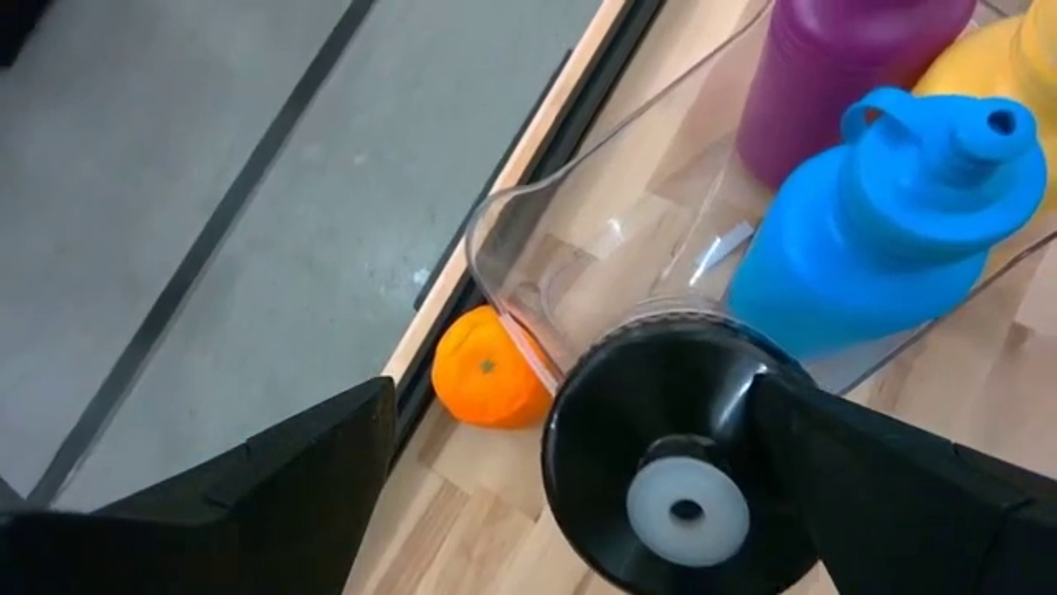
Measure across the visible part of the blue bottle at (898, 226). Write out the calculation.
True size ≈ 6.9 cm
Edge pixels: (814, 155), (972, 288)
Size in pixels = √((972 − 814)² + (288 − 155)²) = 207 px
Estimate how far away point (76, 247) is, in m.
1.641
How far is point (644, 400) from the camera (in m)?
0.115
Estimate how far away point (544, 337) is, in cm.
34.5
